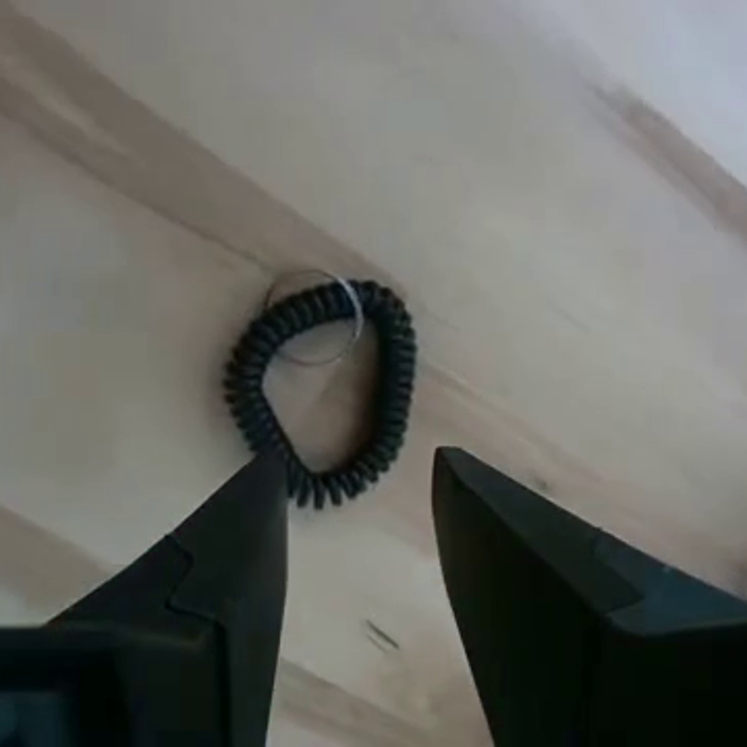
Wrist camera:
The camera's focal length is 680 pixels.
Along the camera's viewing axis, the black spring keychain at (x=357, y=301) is 6.6 inches out.
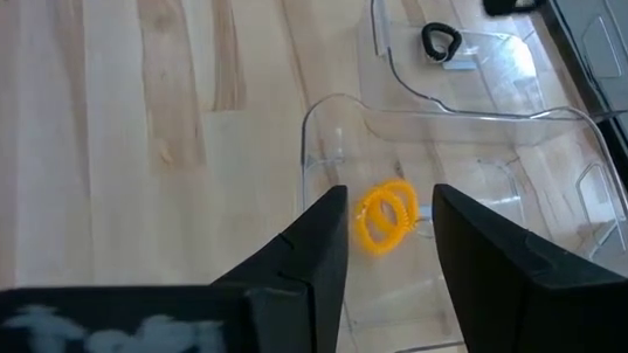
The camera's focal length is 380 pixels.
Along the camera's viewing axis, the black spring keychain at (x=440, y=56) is 16.9 inches out.
